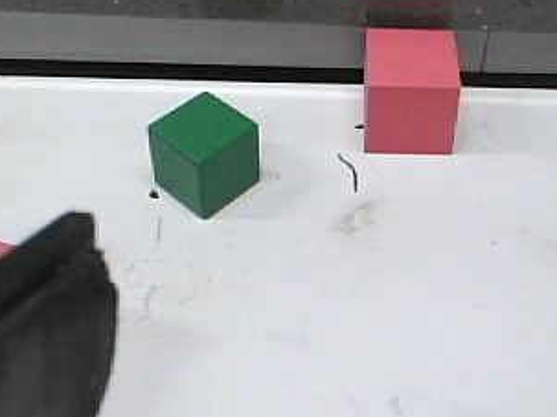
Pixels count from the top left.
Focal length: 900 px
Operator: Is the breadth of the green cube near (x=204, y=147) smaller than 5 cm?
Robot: No.
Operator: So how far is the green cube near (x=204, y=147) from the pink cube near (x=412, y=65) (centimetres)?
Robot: 14 cm.
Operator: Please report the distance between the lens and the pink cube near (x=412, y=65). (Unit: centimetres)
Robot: 58 cm.
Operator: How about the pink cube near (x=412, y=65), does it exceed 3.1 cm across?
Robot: Yes.
